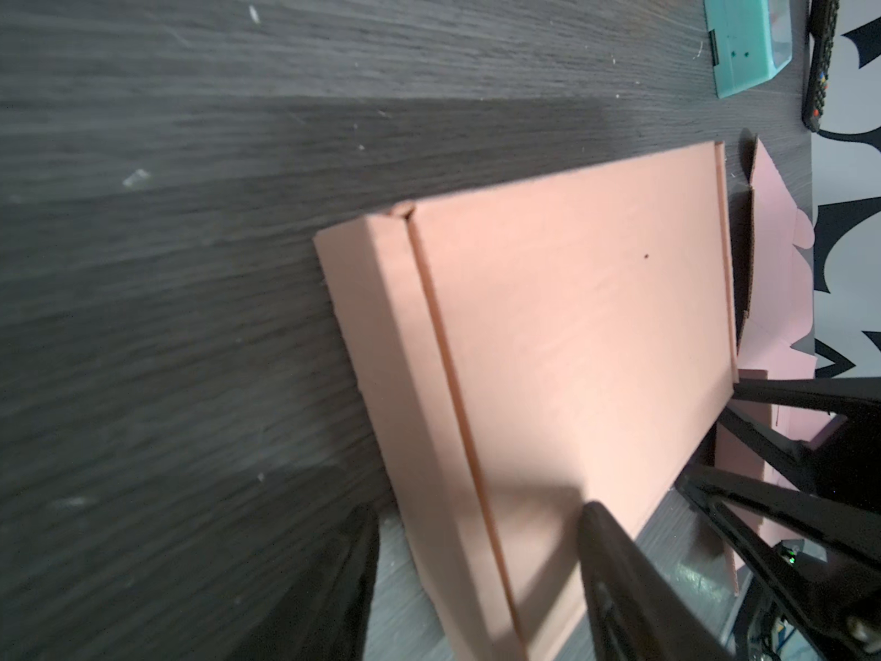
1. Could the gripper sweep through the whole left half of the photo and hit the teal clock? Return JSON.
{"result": "no"}
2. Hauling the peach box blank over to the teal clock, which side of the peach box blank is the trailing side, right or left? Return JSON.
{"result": "left"}
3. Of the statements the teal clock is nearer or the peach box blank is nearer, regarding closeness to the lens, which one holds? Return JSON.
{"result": "the peach box blank is nearer"}
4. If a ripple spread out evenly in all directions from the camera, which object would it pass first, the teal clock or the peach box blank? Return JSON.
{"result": "the peach box blank"}
